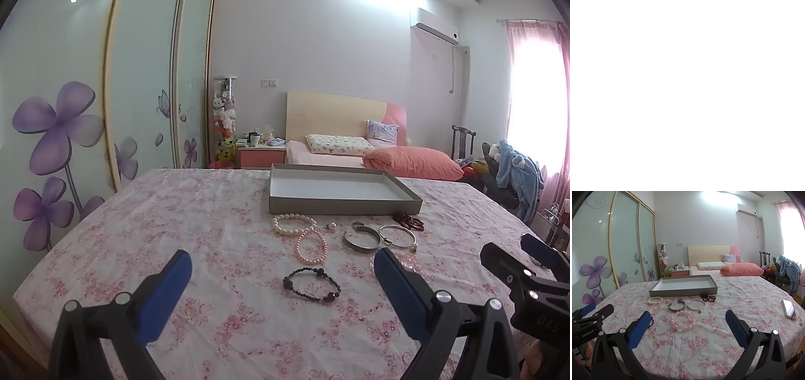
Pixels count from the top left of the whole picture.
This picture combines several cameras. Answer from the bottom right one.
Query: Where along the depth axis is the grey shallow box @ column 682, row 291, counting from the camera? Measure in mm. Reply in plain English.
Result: The range from the camera to the grey shallow box @ column 682, row 291 is 398 millimetres.
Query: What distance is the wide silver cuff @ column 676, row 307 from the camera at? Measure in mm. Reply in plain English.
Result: The wide silver cuff @ column 676, row 307 lies at roughly 335 millimetres from the camera.
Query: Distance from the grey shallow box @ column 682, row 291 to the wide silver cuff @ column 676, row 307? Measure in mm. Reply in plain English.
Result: The estimated distance from the grey shallow box @ column 682, row 291 to the wide silver cuff @ column 676, row 307 is 87 millimetres.
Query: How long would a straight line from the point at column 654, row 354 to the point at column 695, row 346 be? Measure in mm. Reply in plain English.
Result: The distance separating the point at column 654, row 354 and the point at column 695, row 346 is roughly 100 millimetres.
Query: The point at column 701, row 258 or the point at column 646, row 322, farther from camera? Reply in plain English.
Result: Of the point at column 701, row 258 and the point at column 646, row 322, the more distant from the viewpoint is the point at column 701, row 258.
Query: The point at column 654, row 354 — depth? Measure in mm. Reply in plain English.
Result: The camera is separated from the point at column 654, row 354 by 151 millimetres.
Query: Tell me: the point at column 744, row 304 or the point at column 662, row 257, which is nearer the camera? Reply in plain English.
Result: Depth-wise, of the point at column 744, row 304 and the point at column 662, row 257, the nearer is the point at column 744, row 304.
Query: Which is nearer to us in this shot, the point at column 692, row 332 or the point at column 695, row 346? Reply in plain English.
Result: Of the point at column 692, row 332 and the point at column 695, row 346, the one in front from the camera's view is the point at column 695, row 346.
